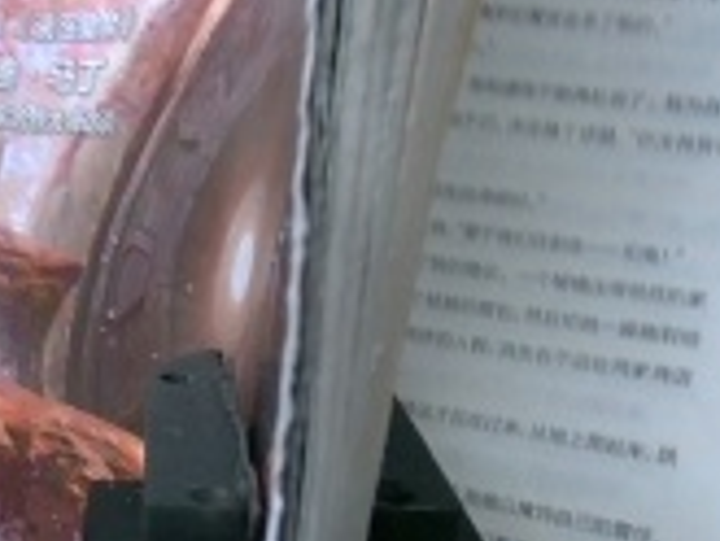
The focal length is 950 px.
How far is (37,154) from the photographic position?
0.578 feet

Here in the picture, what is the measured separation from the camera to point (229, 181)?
0.493ft

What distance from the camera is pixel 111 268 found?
0.519 ft

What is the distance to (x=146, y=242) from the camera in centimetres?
15.7

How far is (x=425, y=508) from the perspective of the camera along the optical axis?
0.076 meters

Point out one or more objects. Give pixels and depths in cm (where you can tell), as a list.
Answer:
- printed inner page (652, 237)
- magazine (124, 281): 15.6 cm
